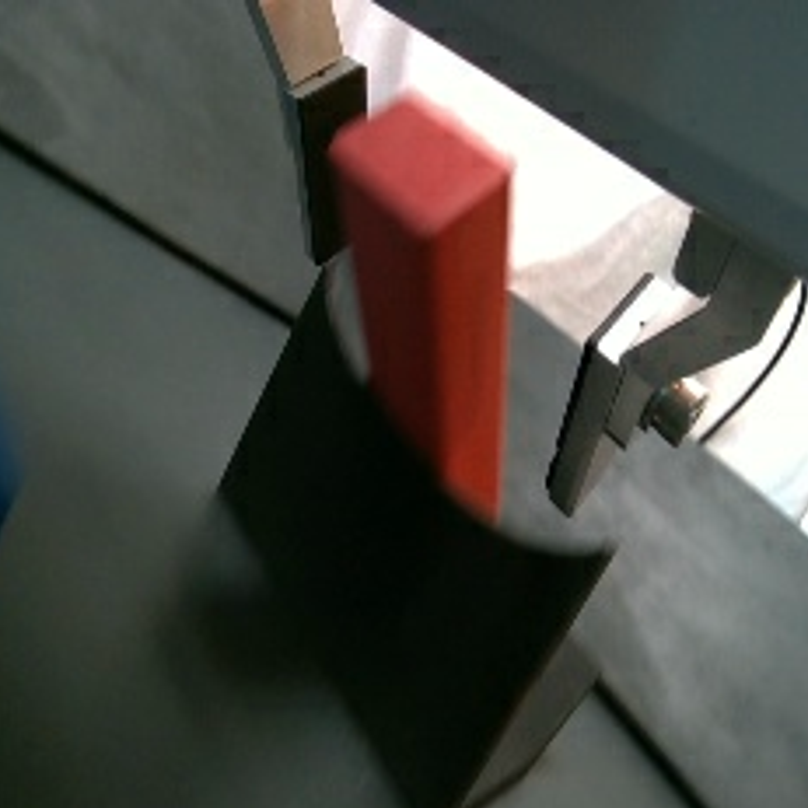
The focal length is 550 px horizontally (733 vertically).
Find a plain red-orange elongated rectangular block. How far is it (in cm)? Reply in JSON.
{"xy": [424, 204], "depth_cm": 11.6}
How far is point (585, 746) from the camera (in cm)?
26.2
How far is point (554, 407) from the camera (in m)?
0.461
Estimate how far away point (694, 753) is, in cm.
31.3
